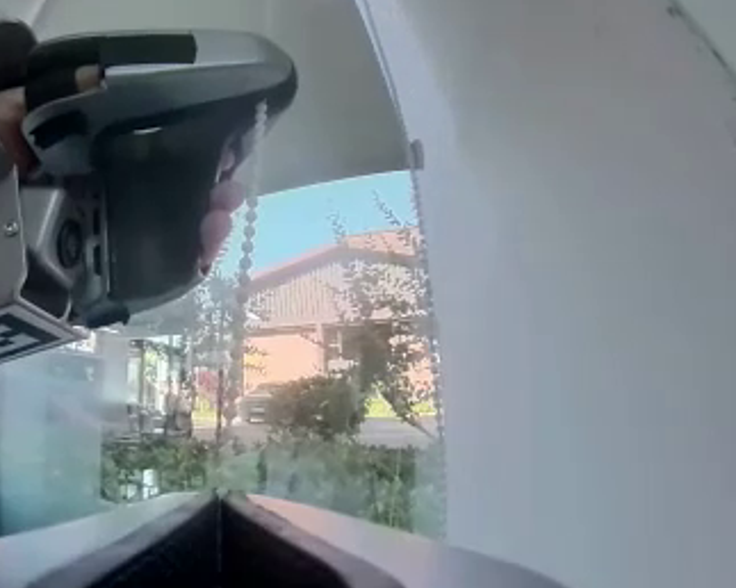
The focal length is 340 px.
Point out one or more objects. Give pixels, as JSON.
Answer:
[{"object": "chain", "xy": [249, 217]}]

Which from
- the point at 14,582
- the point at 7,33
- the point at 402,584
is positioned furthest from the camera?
the point at 7,33

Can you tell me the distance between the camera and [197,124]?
122 mm

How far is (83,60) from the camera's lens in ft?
0.301

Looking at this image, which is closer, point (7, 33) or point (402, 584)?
point (402, 584)

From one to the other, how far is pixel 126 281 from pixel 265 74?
10.5cm

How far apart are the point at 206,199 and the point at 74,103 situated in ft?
0.217

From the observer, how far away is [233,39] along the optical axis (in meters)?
0.121

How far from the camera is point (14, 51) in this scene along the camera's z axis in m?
0.079

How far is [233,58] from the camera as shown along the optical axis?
11.8 centimetres

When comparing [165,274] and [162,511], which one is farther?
[165,274]

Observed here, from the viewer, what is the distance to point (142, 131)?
0.111 m

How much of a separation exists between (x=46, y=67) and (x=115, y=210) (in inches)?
2.82

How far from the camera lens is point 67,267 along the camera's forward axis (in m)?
0.091

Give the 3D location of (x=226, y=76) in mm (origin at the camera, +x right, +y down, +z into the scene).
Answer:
(-49, -88, 118)

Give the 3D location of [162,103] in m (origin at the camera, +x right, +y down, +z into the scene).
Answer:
(-0.072, -0.077, 0.108)

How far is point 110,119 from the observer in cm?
9.9
